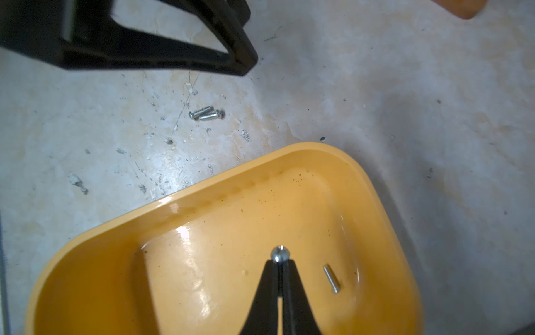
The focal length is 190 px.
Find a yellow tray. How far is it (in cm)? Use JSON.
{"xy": [289, 153], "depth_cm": 14.0}
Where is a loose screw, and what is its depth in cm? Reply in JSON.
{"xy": [331, 279], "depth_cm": 18.6}
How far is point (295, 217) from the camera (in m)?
0.197
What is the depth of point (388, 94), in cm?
22.5
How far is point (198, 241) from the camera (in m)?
0.191
